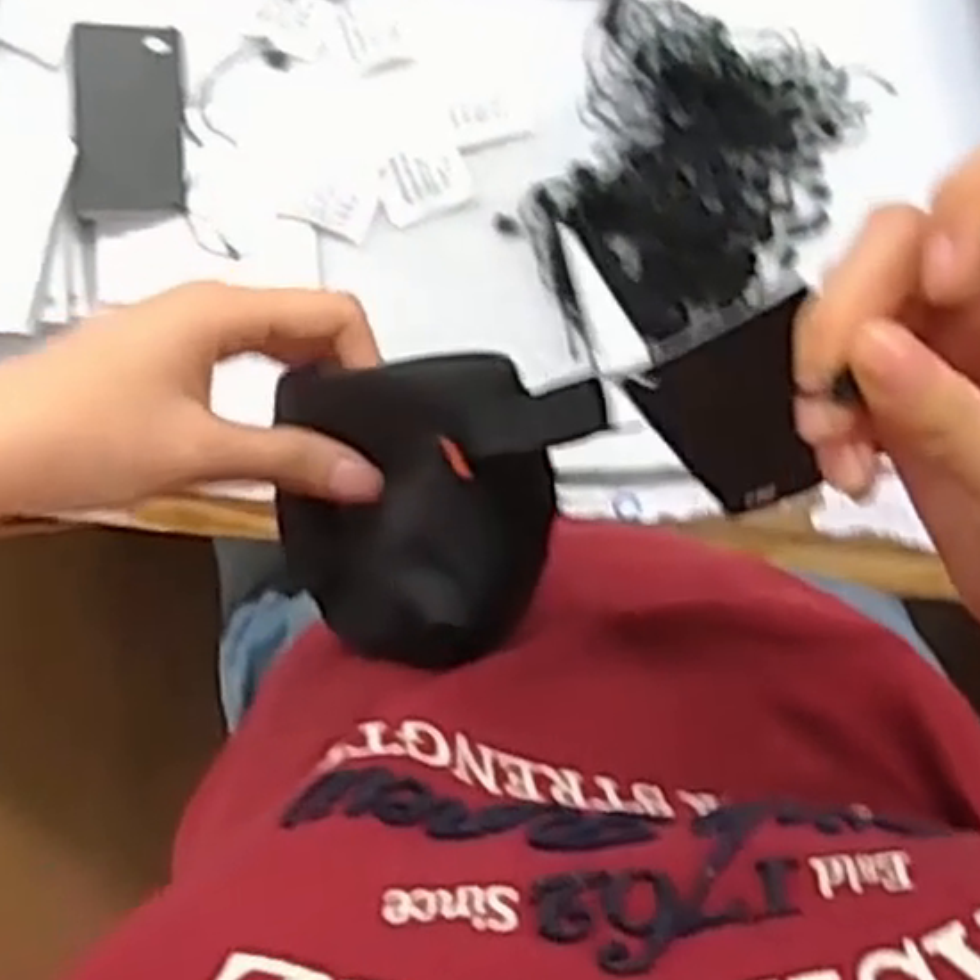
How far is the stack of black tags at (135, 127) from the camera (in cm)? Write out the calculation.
Opposite edges: (125, 25), (128, 229)
True size ≈ 9.6 cm
Apparent size = √((128 - 125)² + (229 - 25)²) = 204 px
Focal length ≈ 1270 px
Depth = focal length × true size / apparent size = 1270 × 9.6 / 204 = 59.8 cm
